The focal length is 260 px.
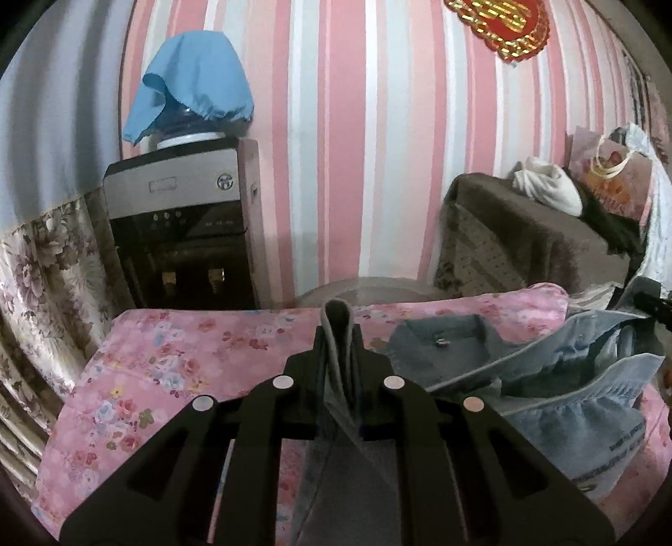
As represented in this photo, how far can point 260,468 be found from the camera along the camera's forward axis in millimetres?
43

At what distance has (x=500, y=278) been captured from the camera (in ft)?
2.09

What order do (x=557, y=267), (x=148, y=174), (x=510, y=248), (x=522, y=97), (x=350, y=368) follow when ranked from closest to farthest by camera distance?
(x=350, y=368)
(x=148, y=174)
(x=557, y=267)
(x=510, y=248)
(x=522, y=97)

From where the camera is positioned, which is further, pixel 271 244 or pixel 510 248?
pixel 271 244

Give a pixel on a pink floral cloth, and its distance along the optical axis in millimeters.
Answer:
(177,357), 319 millimeters

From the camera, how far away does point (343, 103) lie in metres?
0.68

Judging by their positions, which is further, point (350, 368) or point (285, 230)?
point (285, 230)

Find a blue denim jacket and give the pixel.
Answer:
[525, 378]

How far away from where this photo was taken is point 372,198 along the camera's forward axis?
32.86 inches

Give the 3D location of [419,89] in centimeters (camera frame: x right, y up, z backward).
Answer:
(27.3, 59.1, -66.9)

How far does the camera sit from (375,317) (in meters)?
0.43

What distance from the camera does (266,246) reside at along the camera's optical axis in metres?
0.87

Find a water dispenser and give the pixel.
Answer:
[181,223]

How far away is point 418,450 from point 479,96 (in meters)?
1.06

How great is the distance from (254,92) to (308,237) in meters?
0.52

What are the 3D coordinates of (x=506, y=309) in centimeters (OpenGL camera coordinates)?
(33.7, -8.0, -42.8)

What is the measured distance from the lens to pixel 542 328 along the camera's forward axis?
36.5 centimetres

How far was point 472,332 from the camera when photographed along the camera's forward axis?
346mm

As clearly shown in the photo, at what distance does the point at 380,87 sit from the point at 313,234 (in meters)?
0.54

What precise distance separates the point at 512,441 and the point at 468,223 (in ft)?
2.75
